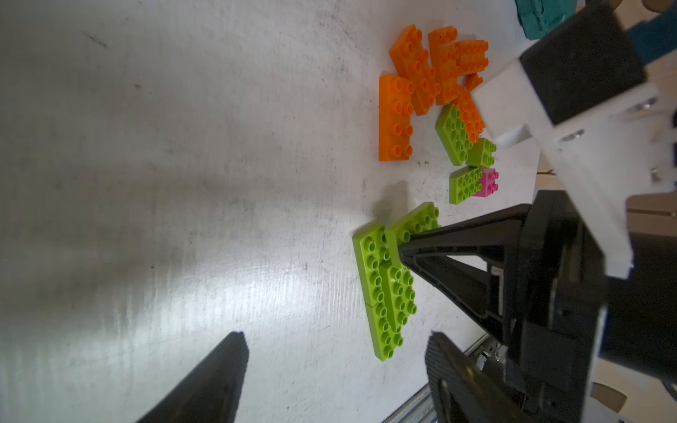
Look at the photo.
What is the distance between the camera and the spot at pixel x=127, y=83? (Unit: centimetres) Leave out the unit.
10.0
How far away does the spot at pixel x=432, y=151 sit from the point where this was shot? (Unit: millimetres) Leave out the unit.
254
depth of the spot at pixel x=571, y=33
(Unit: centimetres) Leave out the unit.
8.8
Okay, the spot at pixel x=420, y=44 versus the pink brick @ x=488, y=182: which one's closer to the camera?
spot at pixel x=420, y=44
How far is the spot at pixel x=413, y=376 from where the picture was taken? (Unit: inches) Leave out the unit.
11.5
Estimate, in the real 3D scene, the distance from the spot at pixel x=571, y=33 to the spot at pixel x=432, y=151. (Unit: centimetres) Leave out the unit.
16.7
